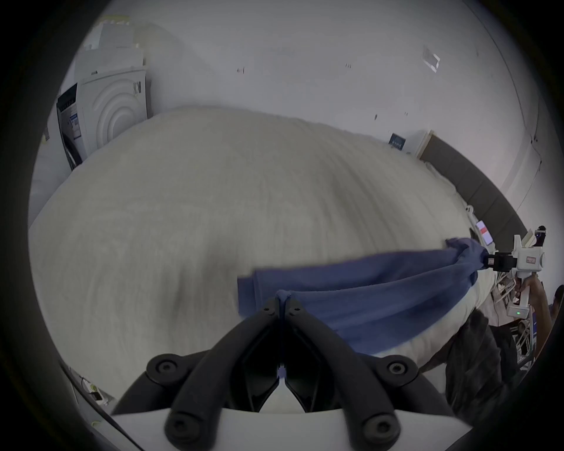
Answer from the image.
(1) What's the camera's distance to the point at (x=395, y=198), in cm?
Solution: 40.3 centimeters, roughly.
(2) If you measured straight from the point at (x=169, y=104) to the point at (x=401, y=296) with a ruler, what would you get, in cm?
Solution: ~138.7 centimeters
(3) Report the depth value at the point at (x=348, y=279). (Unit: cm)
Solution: 19.3 centimeters.
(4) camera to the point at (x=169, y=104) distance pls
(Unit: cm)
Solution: About 73.9 centimeters.
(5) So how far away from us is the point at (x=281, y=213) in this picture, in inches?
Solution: Roughly 10.3 inches from the viewpoint.
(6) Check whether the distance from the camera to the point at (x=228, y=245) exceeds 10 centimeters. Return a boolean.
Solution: True
